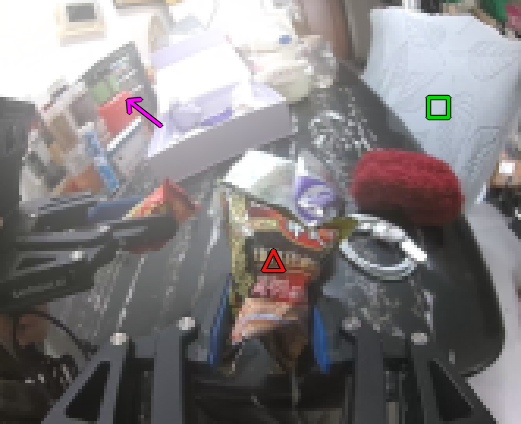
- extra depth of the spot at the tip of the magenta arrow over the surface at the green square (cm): 13
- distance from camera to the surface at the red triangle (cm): 9
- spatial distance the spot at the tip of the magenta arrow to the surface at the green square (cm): 66
